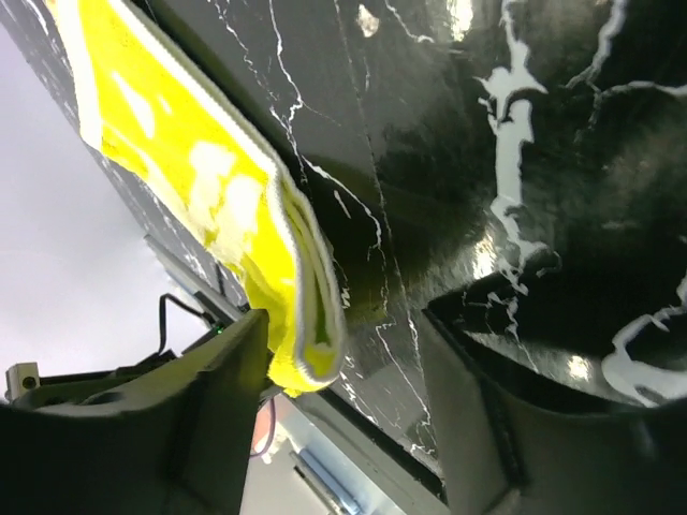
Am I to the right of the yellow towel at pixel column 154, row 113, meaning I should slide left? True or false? true
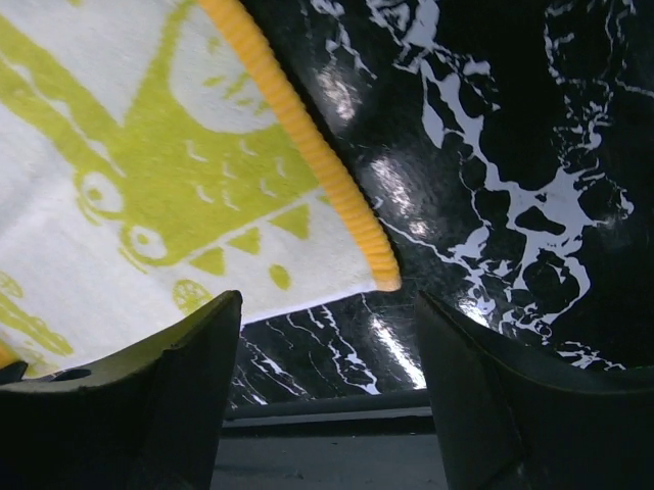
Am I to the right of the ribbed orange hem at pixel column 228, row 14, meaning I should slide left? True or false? true
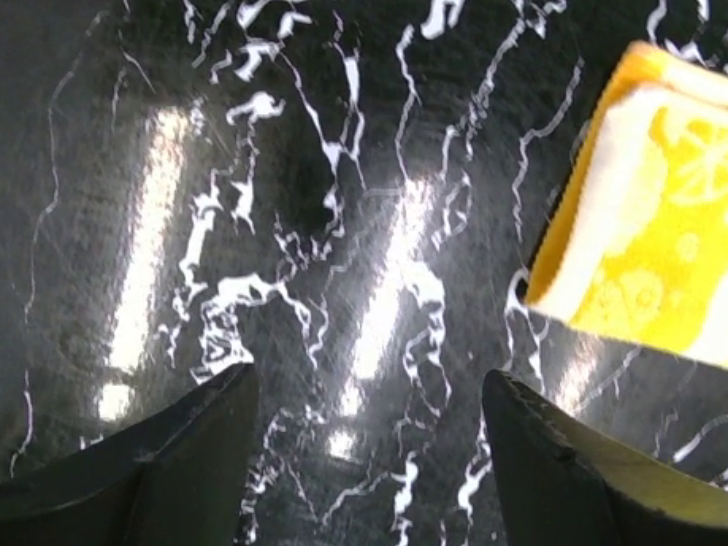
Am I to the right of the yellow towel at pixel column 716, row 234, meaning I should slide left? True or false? false
